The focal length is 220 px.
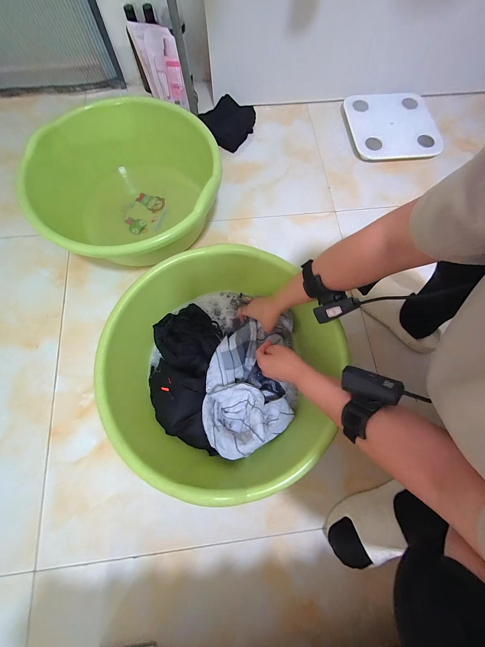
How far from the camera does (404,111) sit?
75.0 cm

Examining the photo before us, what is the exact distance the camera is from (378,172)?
0.717m

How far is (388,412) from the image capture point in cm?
28.9

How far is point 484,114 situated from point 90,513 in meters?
1.740

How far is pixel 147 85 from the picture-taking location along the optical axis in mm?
792

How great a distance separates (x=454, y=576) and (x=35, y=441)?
73.5cm

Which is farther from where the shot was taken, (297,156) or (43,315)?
(297,156)

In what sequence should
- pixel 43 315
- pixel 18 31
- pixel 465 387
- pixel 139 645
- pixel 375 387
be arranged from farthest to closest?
pixel 18 31, pixel 43 315, pixel 139 645, pixel 375 387, pixel 465 387

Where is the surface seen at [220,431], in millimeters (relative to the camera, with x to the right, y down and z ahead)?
(-42, 204, 424)

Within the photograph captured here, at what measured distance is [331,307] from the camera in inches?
14.64

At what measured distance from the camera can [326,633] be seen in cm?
43.7

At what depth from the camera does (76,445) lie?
51.5 cm

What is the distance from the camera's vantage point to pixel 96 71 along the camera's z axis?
0.791 m

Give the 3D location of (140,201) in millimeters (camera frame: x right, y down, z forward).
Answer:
(-303, -363, 665)

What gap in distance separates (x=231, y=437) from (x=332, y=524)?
0.990ft

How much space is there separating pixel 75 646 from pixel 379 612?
1.944 feet

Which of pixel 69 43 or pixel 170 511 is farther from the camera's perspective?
pixel 69 43

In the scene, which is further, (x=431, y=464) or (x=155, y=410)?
(x=155, y=410)

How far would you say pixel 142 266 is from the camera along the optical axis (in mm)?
610

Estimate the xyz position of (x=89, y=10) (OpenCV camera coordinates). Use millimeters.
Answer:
(-442, -905, 646)

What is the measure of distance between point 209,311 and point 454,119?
1177 mm

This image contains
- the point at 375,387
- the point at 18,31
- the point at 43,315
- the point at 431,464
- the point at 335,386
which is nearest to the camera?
the point at 431,464

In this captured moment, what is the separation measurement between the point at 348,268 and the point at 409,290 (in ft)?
1.088
